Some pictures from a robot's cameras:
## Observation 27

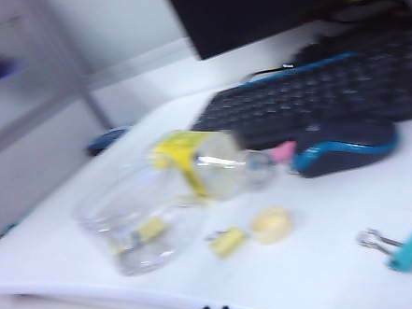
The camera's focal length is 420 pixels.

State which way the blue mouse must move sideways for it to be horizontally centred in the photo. Left.
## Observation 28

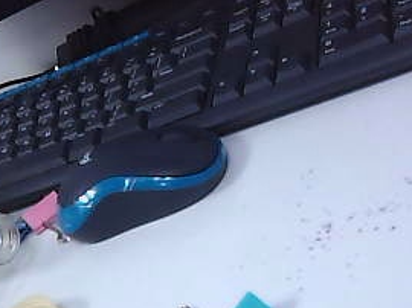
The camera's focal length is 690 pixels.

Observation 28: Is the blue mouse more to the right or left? Left.
